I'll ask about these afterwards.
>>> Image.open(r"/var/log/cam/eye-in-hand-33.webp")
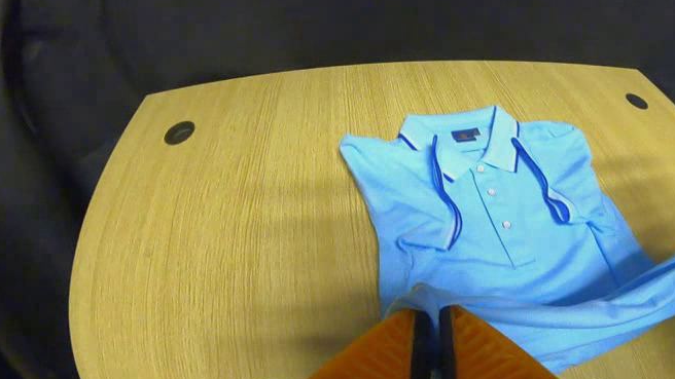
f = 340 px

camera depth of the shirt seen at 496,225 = 32.5 cm
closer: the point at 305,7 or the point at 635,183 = the point at 635,183
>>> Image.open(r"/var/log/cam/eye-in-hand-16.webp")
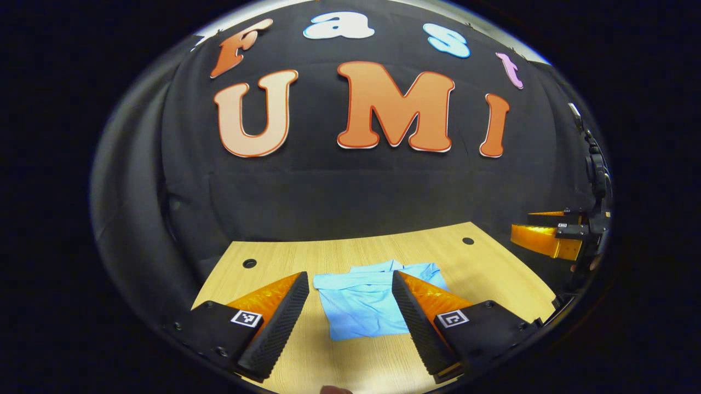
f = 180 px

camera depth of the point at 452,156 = 51.2 cm
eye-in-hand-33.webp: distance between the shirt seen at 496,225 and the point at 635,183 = 24.8 cm
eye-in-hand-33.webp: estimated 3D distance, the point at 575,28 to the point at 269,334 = 73.1 cm
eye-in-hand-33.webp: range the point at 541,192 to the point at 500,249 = 11.1 cm
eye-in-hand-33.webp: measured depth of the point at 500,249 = 30.7 cm
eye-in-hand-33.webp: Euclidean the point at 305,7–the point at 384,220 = 39.0 cm
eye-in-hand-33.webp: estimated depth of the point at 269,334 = 28.9 cm
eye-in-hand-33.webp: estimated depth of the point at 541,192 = 34.5 cm
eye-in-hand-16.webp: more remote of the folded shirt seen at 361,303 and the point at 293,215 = the point at 293,215
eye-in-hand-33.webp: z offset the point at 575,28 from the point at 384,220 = 8.3 cm
